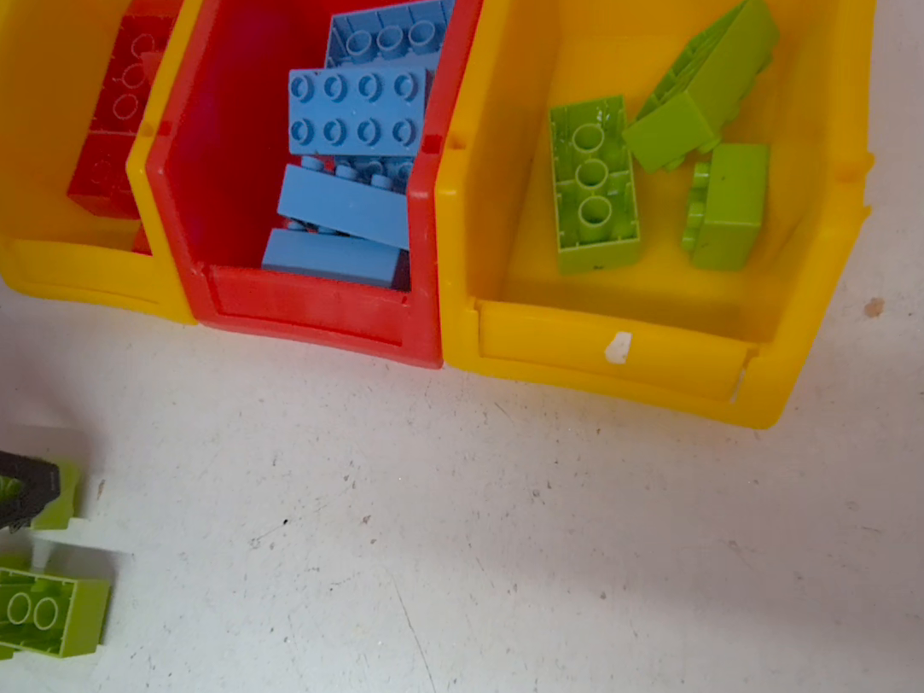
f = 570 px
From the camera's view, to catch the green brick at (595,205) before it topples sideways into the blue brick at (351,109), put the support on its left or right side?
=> Left
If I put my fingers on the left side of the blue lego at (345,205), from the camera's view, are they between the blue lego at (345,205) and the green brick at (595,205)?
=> No
